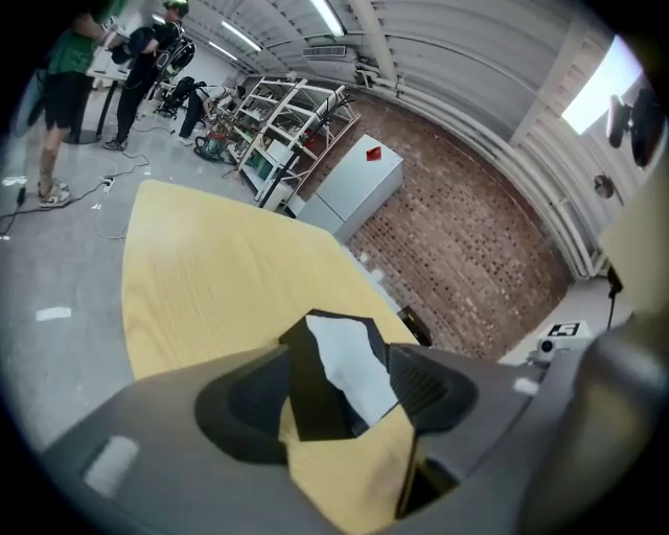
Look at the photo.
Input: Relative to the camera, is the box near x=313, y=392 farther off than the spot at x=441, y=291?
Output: no
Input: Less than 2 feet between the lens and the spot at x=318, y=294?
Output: yes
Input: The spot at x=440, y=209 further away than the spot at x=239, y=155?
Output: no
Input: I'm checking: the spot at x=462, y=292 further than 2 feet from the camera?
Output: yes
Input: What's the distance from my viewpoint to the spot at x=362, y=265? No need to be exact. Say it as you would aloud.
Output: seven feet
